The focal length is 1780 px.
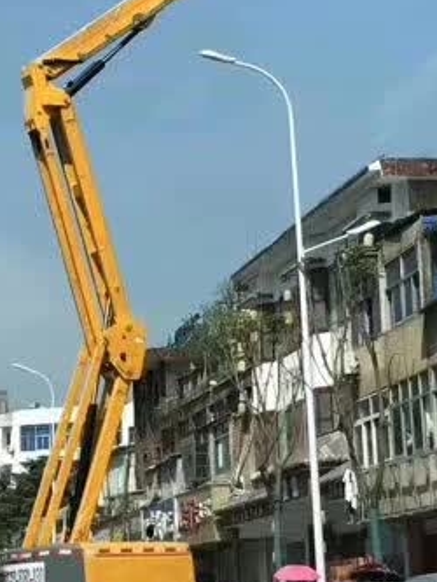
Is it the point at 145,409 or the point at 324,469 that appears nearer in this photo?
the point at 324,469

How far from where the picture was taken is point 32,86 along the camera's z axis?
25554 millimetres

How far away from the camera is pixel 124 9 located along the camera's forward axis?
86.6 feet

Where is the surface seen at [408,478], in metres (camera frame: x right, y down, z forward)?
(4.27, 4.19, 40.39)

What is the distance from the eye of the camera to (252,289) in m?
60.6

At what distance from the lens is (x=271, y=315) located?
53.1 meters

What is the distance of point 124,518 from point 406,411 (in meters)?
36.9

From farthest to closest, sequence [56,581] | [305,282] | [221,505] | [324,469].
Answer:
[221,505] → [324,469] → [305,282] → [56,581]

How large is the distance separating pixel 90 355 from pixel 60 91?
12.6 feet

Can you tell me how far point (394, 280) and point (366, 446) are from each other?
483cm

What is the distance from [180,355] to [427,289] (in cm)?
2949

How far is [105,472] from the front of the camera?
24287 millimetres

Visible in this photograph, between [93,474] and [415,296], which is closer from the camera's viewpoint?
[93,474]

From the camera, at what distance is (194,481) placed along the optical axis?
214ft

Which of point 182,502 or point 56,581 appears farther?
point 182,502

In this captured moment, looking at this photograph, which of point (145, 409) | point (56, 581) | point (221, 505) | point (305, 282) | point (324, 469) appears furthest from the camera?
point (145, 409)

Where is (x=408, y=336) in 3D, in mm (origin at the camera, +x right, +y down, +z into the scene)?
(4366, 1046, 41044)

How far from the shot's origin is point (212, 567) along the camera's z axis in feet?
219

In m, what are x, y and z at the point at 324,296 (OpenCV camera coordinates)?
(2.98, 0.15, 50.19)

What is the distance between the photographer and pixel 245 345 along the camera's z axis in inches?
2091

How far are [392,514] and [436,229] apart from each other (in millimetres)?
7035

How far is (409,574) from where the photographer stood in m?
43.0

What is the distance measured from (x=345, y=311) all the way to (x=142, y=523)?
1207 inches
